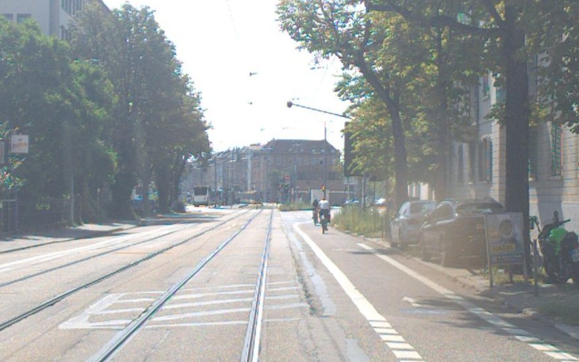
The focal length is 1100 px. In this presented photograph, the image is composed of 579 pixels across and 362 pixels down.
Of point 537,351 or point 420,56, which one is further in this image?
point 420,56

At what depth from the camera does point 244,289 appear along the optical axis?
1885 cm

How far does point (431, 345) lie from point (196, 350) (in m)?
2.58

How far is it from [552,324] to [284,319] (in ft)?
11.9

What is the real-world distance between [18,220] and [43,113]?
6.21 meters

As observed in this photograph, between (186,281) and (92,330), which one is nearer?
(92,330)

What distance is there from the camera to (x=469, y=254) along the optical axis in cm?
2220

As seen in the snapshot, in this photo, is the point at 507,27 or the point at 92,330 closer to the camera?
the point at 92,330

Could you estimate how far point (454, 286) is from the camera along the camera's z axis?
20.6 meters

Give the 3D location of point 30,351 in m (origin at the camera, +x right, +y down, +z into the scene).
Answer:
(-2.61, 1.64, 11.13)

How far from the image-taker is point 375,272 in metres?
23.6

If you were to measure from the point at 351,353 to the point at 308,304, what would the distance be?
198 inches

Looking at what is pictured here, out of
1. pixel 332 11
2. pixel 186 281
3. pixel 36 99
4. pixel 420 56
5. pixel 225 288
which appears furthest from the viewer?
pixel 36 99

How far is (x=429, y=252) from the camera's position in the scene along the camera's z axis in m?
28.0

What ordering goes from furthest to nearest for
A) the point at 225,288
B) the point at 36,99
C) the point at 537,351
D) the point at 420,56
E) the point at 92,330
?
the point at 36,99 > the point at 420,56 > the point at 225,288 > the point at 92,330 > the point at 537,351

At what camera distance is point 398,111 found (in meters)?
45.9

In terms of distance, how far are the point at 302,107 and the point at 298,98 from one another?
29.1 feet

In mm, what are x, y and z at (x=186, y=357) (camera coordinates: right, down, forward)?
(-1015, 1665, 10858)

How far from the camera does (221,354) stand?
1111cm

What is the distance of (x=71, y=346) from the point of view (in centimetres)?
1141

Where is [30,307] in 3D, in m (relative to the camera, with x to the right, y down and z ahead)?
(-3.66, 1.71, 15.59)

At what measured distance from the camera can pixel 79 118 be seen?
5337 cm

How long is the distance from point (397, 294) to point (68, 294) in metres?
5.40
